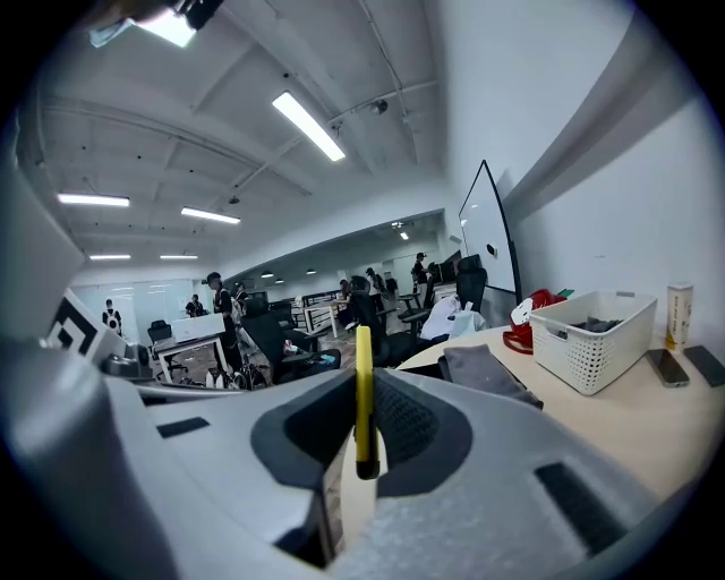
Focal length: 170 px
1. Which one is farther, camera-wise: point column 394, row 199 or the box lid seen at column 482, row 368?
point column 394, row 199
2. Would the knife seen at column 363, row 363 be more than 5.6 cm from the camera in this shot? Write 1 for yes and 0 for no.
1
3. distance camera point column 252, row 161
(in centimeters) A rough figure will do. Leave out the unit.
221
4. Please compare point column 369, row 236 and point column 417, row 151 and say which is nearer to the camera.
point column 417, row 151
